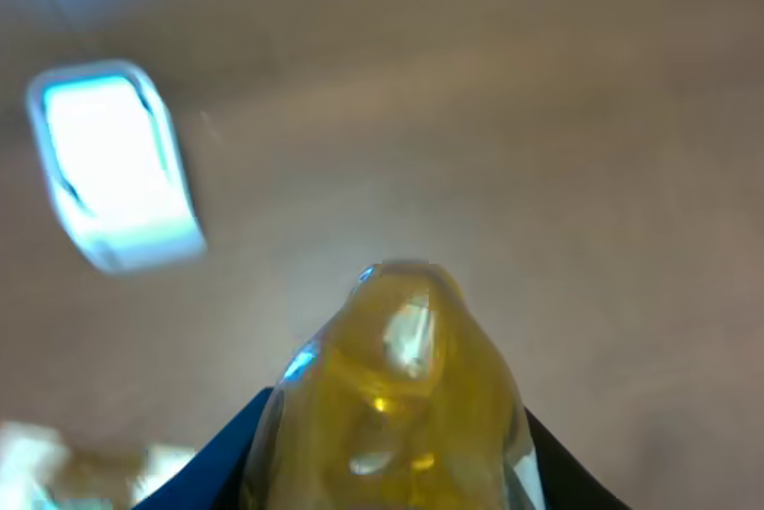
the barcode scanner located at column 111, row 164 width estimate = 9.6 cm
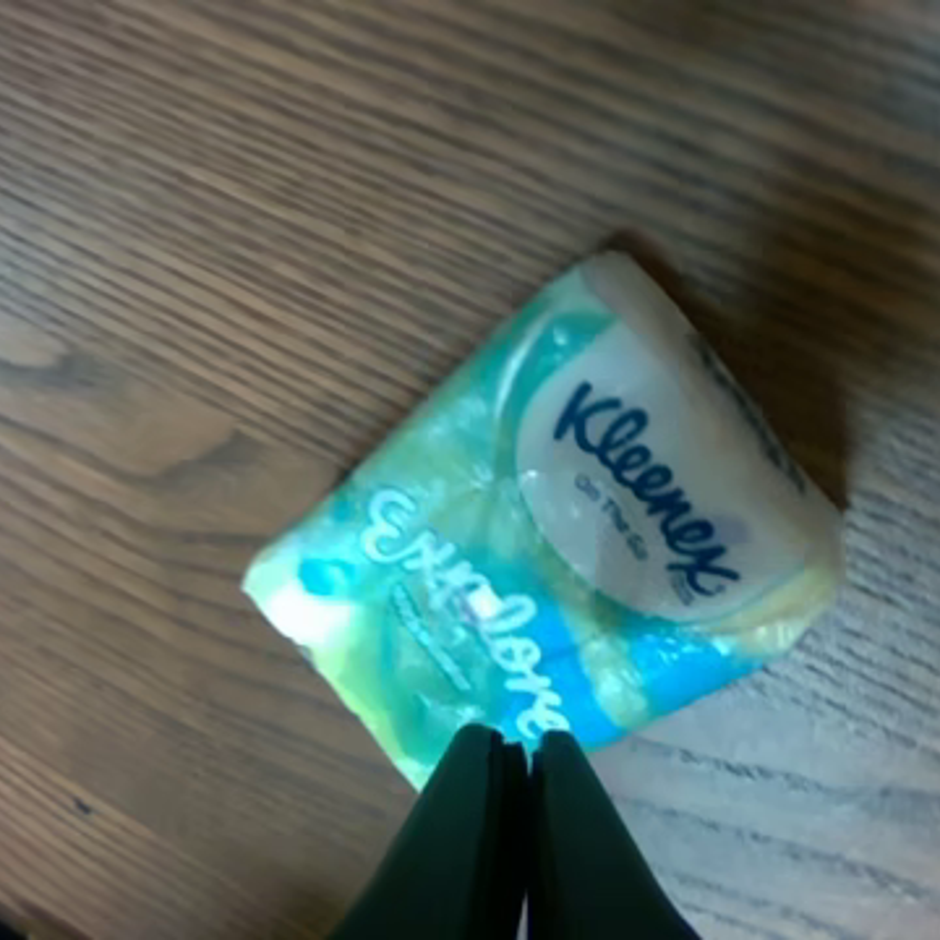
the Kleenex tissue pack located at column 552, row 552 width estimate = 5.1 cm
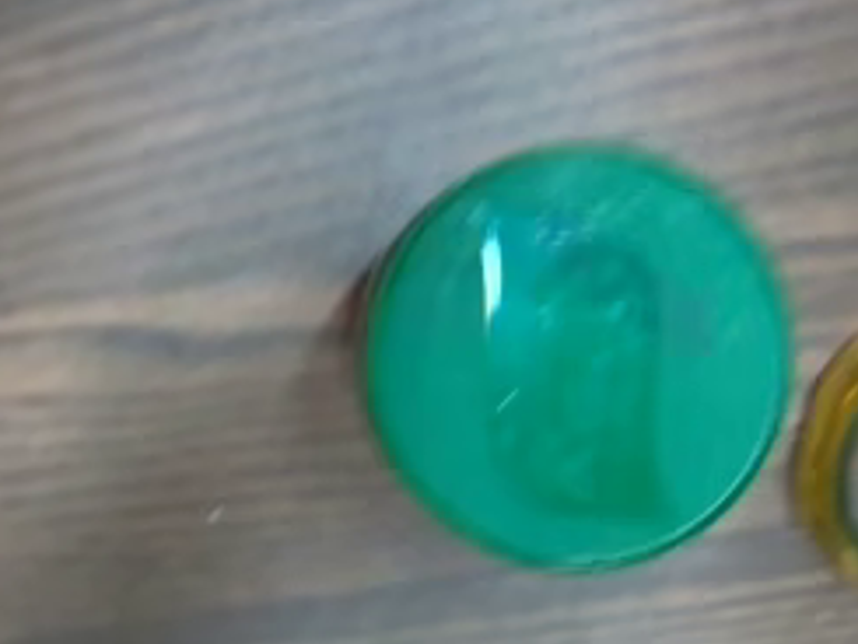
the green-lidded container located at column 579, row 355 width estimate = 6.5 cm
